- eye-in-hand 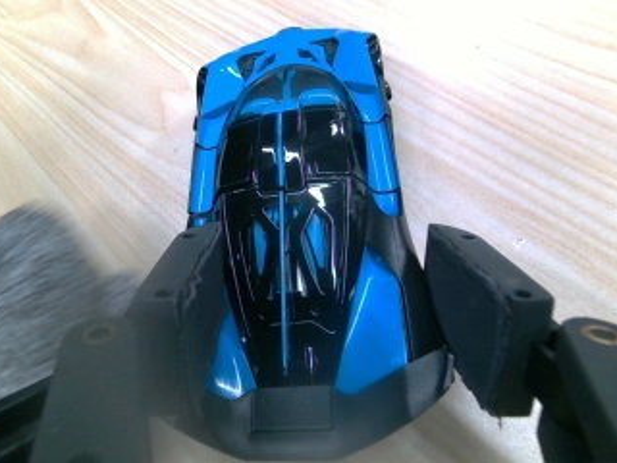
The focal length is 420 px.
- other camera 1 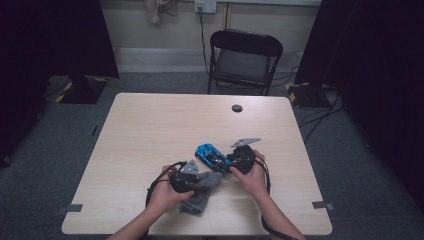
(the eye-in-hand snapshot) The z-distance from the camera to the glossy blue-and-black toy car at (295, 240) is 90 millimeters.
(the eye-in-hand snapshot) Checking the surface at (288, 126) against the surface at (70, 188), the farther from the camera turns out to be the surface at (70, 188).
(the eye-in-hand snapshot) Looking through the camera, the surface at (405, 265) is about 90 millimeters away.
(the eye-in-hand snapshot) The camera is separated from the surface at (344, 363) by 80 millimeters.
